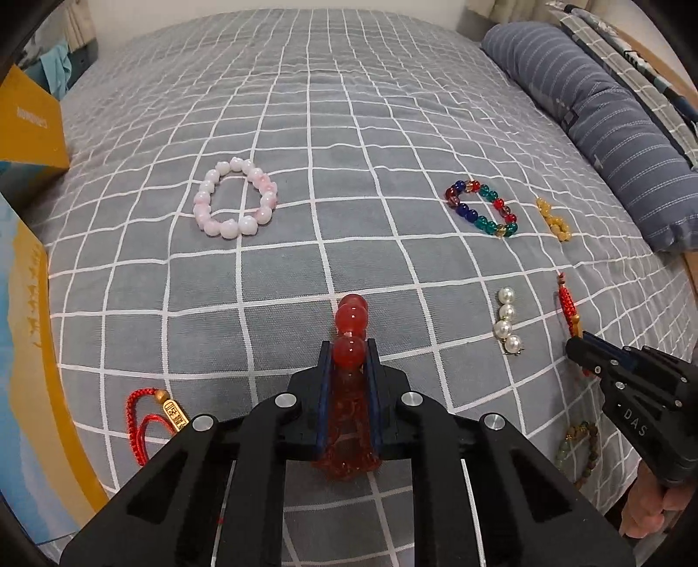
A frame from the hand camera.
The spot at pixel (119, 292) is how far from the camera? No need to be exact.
126 mm
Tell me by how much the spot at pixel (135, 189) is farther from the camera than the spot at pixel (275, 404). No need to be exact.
97 mm
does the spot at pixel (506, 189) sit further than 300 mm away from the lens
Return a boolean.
false
